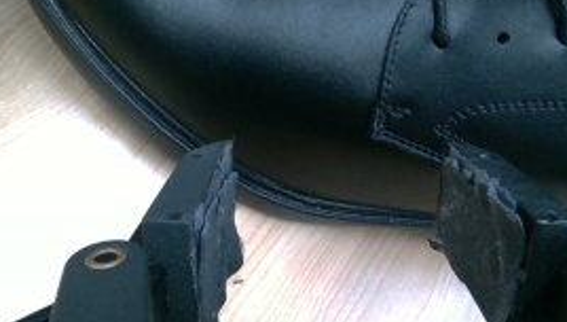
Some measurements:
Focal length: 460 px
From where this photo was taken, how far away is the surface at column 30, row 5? 166 millimetres
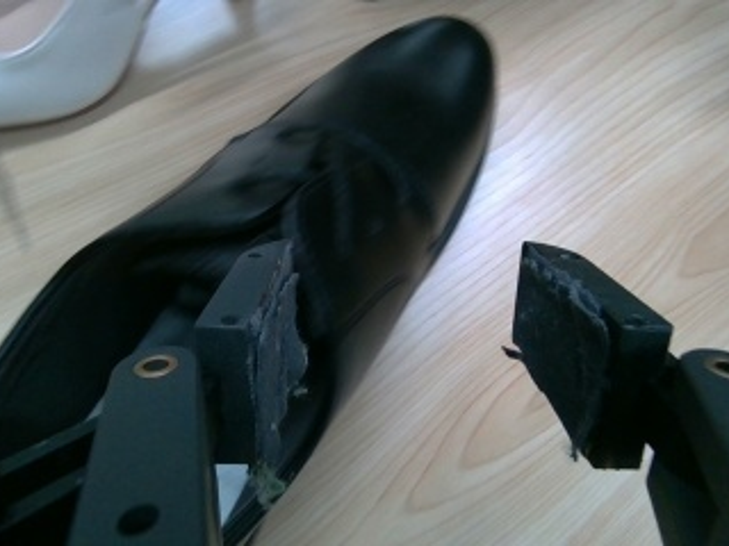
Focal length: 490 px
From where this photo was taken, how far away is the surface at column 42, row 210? 218 millimetres
